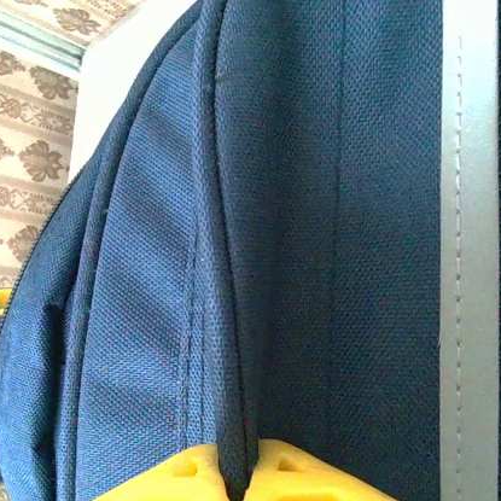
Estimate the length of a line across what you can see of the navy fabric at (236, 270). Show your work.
Actual span ~ 10.2 cm
Opposite edges: (25, 269), (439, 272)
Span in pixels = sqrt((439 - 25)**2 + (272 - 269)**2) = 414 px
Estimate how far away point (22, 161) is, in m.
0.752
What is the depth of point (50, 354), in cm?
11.8
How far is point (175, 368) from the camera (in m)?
0.100
